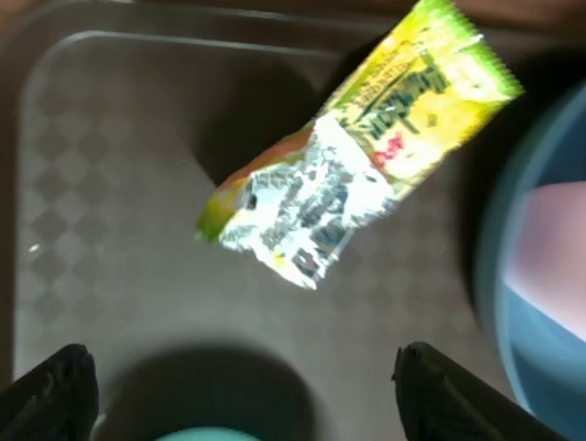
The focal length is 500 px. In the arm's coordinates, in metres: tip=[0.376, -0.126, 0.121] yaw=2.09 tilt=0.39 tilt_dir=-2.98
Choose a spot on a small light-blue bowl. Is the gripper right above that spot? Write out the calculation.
Small light-blue bowl: at (577, 391)
Spot straight below the gripper: (198, 247)
Error right in the picture: about 0.188 m
Error up in the picture: about -0.075 m
Picture right, in the arm's axes = (cos(yaw), sin(yaw)) = (cos(2.09), sin(2.09)) = (-0.496, 0.868)
Picture up, in the arm's axes = (-sin(yaw), cos(yaw)) = (-0.868, -0.496)
Move = error right * picture right + error up * picture up = 0.188 * (-0.496, 0.868) + (-0.075) * (-0.868, -0.496) = (-0.028, 0.200) m
Target = tip + move = (0.376, -0.126) + (-0.028, 0.200) = (0.348, 0.074) m
Length of the move = sqrt((-0.028)^2 + 0.200^2) = 0.202 m
Lined up (within 0.02 m)? 0.202 >= 0.02, so no
